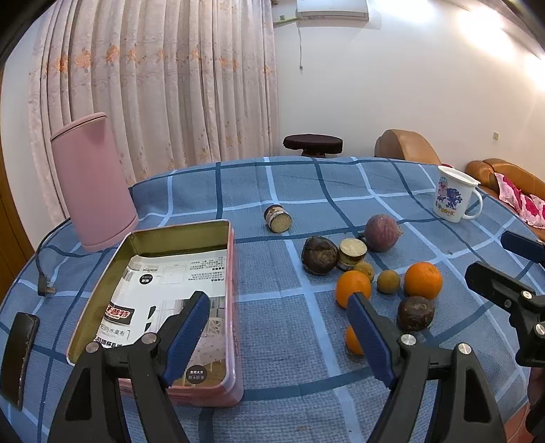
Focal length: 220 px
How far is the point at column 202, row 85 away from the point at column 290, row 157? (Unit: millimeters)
1220 millimeters.
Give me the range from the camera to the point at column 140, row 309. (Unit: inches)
7.6 inches.
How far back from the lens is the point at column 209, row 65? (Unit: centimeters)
119.8 centimeters.
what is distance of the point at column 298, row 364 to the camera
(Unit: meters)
0.148 meters.
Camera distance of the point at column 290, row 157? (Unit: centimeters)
46.3 centimeters.
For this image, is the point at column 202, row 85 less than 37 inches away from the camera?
No.
